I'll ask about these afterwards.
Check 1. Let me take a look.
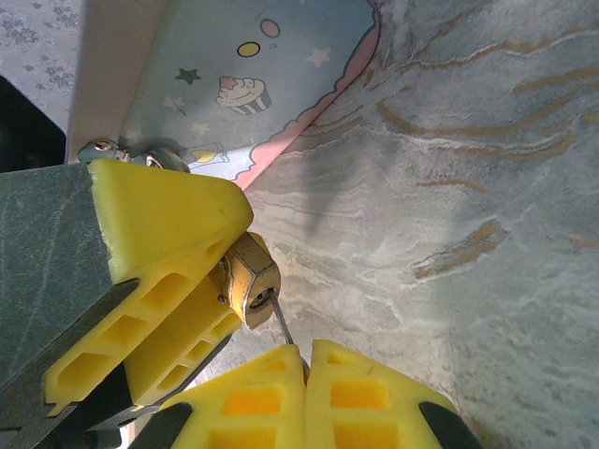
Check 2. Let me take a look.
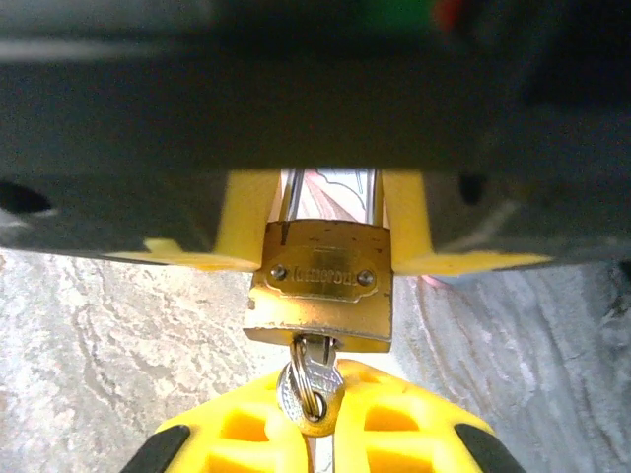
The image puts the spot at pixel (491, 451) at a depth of 56 millimetres.
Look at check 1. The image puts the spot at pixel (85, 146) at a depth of 124 millimetres.
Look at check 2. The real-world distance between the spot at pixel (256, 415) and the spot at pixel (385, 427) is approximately 25 millimetres.
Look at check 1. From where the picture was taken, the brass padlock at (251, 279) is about 88 millimetres away.
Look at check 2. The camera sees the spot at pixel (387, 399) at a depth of 72 millimetres.
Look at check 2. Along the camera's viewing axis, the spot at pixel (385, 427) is 73 millimetres out.
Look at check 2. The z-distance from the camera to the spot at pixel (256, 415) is 72 millimetres.
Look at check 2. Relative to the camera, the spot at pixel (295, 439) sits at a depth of 60 millimetres.
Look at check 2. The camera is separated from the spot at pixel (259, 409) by 72 millimetres.
